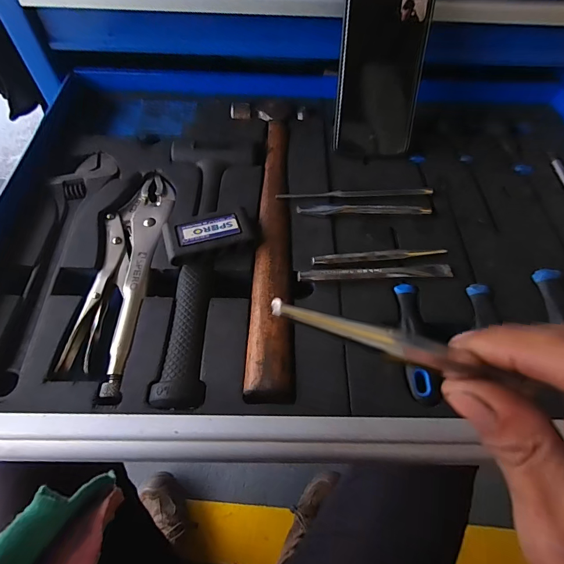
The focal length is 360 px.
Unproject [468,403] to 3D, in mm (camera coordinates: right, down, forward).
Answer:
(65, 43, 125)

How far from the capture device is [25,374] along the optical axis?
0.25 m

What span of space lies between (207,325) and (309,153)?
0.22 meters

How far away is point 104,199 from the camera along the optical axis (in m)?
0.34

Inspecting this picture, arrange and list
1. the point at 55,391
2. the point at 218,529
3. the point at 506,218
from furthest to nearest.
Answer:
the point at 218,529, the point at 506,218, the point at 55,391

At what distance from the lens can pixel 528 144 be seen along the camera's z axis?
1.317 ft

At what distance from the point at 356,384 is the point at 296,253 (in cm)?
11.8

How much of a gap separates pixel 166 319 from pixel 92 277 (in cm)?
7.8

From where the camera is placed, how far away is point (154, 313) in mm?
279

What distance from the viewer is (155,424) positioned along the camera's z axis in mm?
203

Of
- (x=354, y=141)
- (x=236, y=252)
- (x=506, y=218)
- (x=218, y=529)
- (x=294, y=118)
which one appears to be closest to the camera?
(x=236, y=252)

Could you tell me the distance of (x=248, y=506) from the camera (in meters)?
0.77

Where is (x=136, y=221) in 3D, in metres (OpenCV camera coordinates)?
(-0.135, -0.056, 0.334)

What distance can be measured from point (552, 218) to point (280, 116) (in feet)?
0.98

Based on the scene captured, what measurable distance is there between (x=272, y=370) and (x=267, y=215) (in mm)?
145

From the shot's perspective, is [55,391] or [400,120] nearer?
[55,391]

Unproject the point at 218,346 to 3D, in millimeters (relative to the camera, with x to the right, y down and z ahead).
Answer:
(-47, 48, 266)

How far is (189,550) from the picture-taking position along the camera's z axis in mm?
729

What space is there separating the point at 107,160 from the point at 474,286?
0.37m

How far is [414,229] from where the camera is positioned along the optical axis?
33.0 centimetres

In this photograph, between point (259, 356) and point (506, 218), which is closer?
point (259, 356)

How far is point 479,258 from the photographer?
31.4 cm

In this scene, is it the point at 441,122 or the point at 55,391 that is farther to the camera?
the point at 441,122
